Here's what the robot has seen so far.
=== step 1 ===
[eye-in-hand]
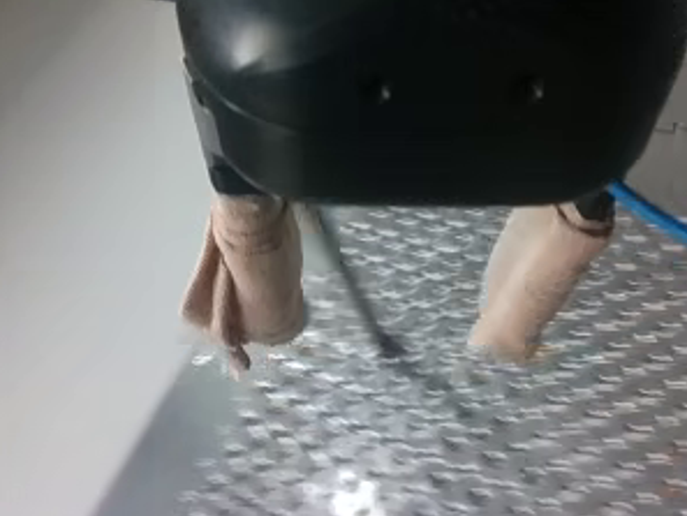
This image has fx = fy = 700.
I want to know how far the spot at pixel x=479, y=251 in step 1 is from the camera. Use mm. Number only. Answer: 421
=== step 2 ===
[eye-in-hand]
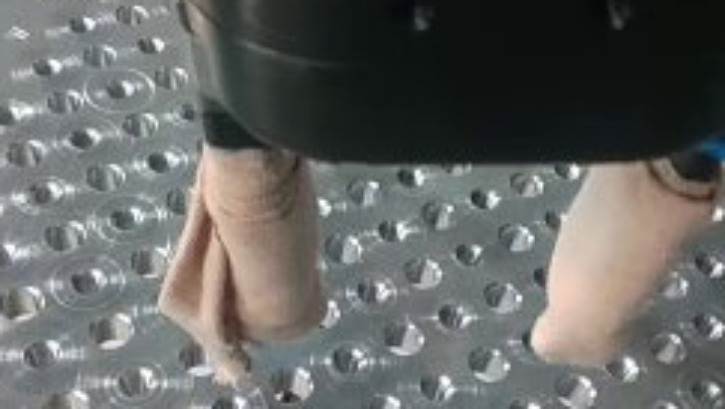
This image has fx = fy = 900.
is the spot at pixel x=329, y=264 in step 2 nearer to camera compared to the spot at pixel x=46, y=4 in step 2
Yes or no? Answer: Yes.
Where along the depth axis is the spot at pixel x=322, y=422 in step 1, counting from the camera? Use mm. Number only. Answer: 386
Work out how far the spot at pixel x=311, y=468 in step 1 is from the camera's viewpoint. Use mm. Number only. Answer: 373
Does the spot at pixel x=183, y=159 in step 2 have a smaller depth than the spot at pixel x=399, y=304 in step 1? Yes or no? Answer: Yes.
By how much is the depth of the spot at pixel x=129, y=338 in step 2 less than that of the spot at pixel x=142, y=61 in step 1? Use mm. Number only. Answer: 427
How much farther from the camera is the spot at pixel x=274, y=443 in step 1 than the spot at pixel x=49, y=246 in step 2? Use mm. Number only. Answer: 179
